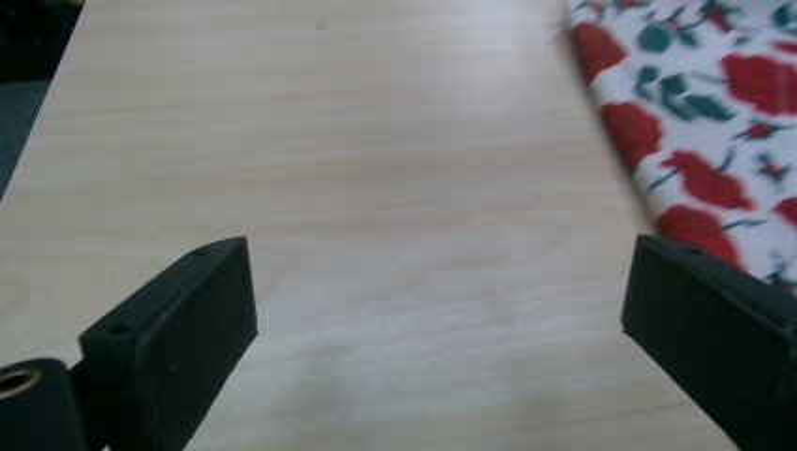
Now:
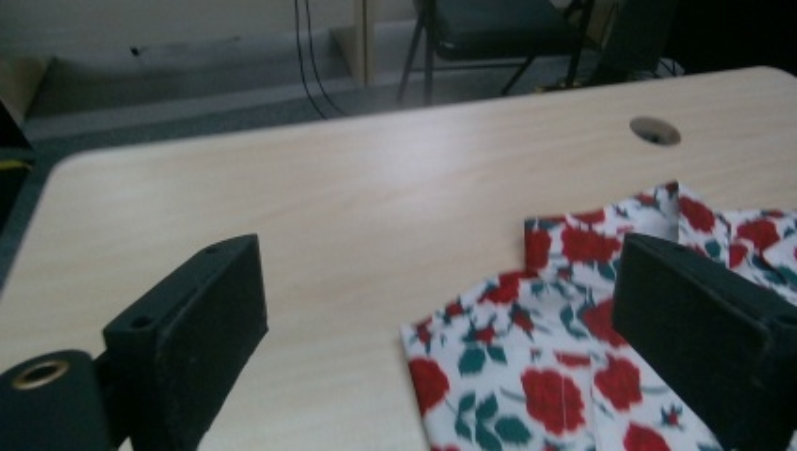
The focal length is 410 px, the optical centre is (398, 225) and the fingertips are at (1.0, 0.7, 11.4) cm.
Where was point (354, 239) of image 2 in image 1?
out of view
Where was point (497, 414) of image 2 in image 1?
[688, 91]
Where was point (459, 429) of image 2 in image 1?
[638, 92]
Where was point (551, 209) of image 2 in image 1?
out of view
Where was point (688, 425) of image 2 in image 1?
out of view
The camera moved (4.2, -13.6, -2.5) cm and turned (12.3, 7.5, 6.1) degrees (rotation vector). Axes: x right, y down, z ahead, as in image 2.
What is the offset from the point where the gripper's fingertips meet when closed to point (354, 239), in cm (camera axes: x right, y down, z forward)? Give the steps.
In image 1: out of view, so can't triangulate
Depth ≈ 30.6 cm
Right of the camera = (x - centre x) × depth / focal length = (354 - 398) × 30.6 / 410 = -3.3 cm
Down from the camera = (y - centre y) × depth / focal length = (239 - 225) × 30.6 / 410 = 1.0 cm
Offset = (right, down, depth) - fingertips = (-3.3, 1.0, 30.6) - (1.0, 0.7, 11.4) = (-4.3, 0.3, 19.2) cm
Between the fingers? no
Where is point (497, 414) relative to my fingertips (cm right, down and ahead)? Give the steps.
In image 1: (688, 91)
Lens distortion: small
Corrected for the turn = (688, 91) rotated by (-12.3, -7.5, -6.1) degrees = (593, 166)
Parallax in y = 166 - 414 = -248 px
Pixels from centre = 166 - 225 = -59 px
Depth = (focal length × move down - pixels from centre × move ahead) / parallax = (410 × (-13.6) - (-59) × (-2.5)) / (-248) = (-5576 - 147.5) / (-248) = -5723.5 / (-248) = 23.1 cm
Right of the camera = (x - centre x) × depth / focal length = (497 - 398) × 23.1 / 410 = 5.6 cm
Down from the camera = (y - centre y) × depth / focal length = (414 - 225) × 23.1 / 410 = 10.6 cm
Offset = (right, down, depth) - fingertips = (5.6, 10.6, 23.1) - (1.0, 0.7, 11.4) = (4.6, 9.9, 11.7) cm
Between the fingers? no
